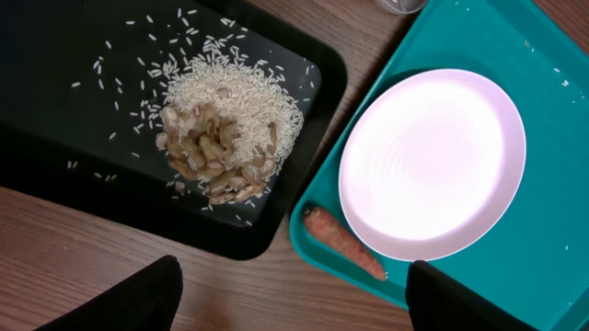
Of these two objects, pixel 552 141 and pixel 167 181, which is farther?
pixel 552 141

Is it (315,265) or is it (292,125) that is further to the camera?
(315,265)

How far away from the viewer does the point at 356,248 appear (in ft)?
0.945

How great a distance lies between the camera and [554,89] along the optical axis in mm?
293

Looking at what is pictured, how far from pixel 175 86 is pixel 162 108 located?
21mm

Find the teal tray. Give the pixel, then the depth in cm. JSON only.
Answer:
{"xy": [552, 229], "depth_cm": 34.3}

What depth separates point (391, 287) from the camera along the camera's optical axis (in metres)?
0.329

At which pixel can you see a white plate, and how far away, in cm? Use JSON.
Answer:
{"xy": [433, 161], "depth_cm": 28.8}

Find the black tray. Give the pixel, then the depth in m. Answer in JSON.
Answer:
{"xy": [55, 157], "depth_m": 0.243}

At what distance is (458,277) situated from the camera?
0.342 m

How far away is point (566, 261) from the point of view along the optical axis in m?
0.359

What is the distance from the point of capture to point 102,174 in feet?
0.826

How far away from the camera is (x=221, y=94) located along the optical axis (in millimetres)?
240

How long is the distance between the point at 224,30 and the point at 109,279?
250mm

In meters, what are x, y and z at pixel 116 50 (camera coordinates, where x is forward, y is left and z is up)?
(0.227, 0.137, 0.089)

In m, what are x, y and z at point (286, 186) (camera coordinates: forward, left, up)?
(0.266, 0.007, -0.017)

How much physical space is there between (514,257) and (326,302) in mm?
228

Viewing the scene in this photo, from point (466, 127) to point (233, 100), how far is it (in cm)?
21.8

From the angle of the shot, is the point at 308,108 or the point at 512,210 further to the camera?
the point at 512,210

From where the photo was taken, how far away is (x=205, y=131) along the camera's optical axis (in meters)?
0.238
